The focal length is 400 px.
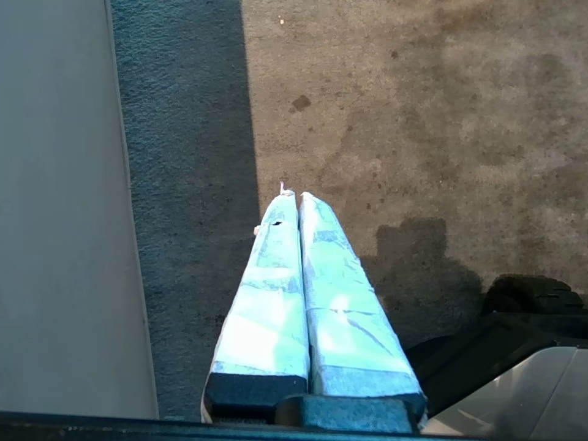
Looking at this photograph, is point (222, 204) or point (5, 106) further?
point (222, 204)

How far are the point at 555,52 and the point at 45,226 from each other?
652 mm

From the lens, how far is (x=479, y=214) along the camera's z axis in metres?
0.595

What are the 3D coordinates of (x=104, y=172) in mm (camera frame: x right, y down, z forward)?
(-153, -39, 306)

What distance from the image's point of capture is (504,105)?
57.8cm

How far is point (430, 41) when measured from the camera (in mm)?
561

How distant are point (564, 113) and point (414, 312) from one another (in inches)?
13.58

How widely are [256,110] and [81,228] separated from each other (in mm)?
353

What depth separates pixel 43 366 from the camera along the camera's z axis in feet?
0.666

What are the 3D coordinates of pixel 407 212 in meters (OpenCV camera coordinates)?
(0.160, -0.012, 0.589)

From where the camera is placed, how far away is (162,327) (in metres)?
0.584

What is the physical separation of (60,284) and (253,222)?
0.358 meters

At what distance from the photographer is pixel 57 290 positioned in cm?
22.3

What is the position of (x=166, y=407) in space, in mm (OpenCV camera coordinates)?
(-199, 289, 594)

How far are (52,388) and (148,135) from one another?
0.413 meters

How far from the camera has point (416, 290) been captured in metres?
0.603

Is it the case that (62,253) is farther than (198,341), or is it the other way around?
(198,341)

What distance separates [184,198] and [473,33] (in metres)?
0.458

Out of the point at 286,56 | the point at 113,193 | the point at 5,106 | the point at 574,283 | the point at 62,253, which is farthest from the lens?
the point at 574,283

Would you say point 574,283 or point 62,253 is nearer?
point 62,253

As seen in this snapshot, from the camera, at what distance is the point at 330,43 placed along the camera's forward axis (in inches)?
21.80

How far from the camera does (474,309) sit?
2.007 ft

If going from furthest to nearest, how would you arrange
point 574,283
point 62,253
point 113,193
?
1. point 574,283
2. point 113,193
3. point 62,253
